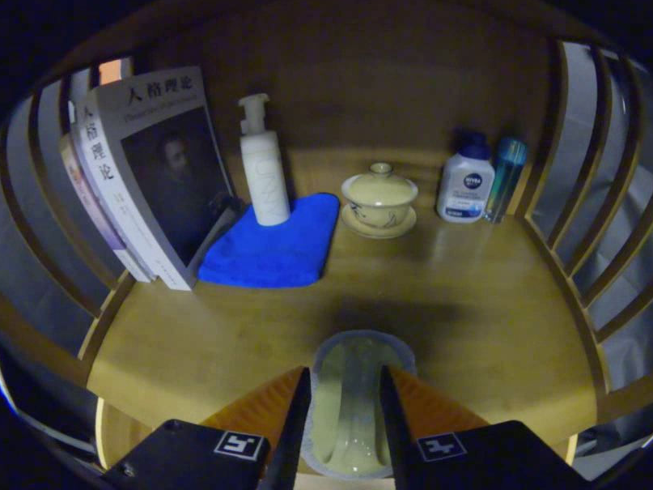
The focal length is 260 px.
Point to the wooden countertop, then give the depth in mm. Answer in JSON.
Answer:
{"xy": [474, 311], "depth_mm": 202}

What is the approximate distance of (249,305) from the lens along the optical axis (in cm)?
23.6

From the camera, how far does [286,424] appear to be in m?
0.077

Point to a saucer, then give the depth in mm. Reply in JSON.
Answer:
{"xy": [380, 232], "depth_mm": 283}

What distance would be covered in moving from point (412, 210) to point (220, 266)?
0.232m

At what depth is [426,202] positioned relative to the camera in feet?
1.084

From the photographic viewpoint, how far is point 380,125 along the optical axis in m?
0.265

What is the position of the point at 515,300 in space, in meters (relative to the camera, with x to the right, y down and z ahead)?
(0.187, 0.059, 0.203)

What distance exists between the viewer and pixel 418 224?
31.4cm

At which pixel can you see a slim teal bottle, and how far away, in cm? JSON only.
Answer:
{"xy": [506, 176], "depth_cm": 25.5}

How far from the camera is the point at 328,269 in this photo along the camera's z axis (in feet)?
0.871

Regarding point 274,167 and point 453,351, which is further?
point 274,167

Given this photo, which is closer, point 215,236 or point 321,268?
point 321,268

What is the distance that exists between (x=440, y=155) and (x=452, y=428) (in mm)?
310

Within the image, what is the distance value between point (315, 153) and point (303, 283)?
18.2 cm

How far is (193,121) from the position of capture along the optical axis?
239mm

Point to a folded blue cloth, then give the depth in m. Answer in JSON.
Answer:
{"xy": [276, 246], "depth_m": 0.273}

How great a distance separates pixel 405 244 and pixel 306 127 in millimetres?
197

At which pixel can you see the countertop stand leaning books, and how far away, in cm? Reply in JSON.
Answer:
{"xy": [151, 174], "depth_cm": 19.2}

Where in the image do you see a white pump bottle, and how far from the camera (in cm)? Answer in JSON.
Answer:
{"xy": [263, 166], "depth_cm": 27.9}

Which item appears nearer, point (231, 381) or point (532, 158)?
point (231, 381)

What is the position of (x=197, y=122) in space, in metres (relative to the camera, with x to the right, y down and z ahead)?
(-0.156, -0.169, 0.247)

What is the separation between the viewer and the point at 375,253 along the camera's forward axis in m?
0.278
